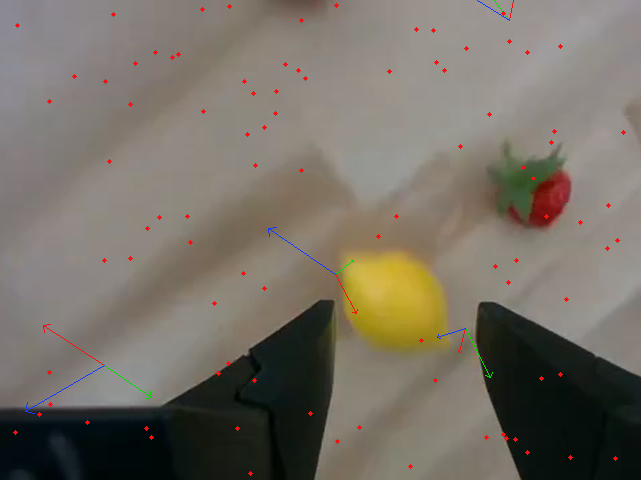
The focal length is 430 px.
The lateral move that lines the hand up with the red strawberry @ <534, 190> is 7.2 centimetres right.
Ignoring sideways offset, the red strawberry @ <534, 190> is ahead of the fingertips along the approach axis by 11.4 centimetres.
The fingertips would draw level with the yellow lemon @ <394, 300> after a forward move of 8.1 centimetres.
